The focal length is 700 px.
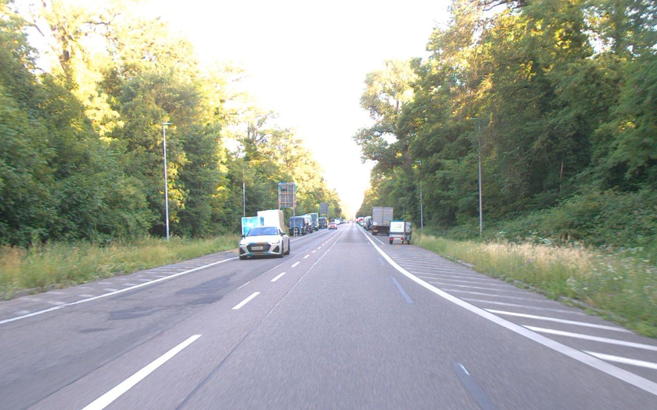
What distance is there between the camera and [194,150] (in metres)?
62.6

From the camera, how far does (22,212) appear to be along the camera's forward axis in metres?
28.5

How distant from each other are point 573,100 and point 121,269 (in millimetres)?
26441

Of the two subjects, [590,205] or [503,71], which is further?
[503,71]

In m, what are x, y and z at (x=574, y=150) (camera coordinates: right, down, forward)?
(16.20, -3.46, 45.31)

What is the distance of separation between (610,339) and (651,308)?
139 centimetres

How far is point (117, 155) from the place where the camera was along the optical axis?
42.7m

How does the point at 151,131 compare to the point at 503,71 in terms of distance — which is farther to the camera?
the point at 151,131

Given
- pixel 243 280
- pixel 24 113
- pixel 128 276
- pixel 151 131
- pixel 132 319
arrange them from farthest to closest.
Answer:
1. pixel 151 131
2. pixel 24 113
3. pixel 128 276
4. pixel 243 280
5. pixel 132 319

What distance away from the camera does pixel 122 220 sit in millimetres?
40250

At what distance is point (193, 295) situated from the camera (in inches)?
611

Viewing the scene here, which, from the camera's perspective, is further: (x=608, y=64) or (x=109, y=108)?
(x=109, y=108)

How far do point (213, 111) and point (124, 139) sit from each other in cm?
1355

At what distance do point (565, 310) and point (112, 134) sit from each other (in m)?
47.7

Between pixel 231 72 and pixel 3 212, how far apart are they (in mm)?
46167

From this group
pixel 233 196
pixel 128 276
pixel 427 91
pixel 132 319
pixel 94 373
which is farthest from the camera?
pixel 233 196

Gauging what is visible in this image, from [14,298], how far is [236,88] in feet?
182

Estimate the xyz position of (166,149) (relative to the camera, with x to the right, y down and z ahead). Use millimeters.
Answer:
(-12525, -4143, 55177)

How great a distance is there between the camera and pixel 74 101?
129 ft

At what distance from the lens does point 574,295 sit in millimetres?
13674

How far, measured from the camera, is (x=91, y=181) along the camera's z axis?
35132 millimetres

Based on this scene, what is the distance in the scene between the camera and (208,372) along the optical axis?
7.14 meters

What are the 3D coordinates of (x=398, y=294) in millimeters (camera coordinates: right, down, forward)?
(1499, 1826, 14926)
